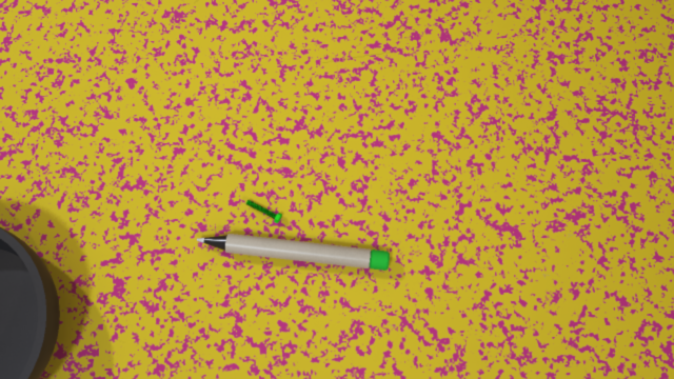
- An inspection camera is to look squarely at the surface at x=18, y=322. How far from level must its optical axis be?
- Approximately 90 deg
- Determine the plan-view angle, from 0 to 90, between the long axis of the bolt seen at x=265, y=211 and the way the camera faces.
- Approximately 61 deg
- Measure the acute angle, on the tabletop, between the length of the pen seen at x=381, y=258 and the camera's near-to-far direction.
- Approximately 82 deg
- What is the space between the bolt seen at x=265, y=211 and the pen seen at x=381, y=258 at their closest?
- Approximately 0.8cm
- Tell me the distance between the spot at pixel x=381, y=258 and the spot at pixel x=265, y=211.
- Approximately 6.2cm
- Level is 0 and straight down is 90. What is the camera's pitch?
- Approximately 77 deg
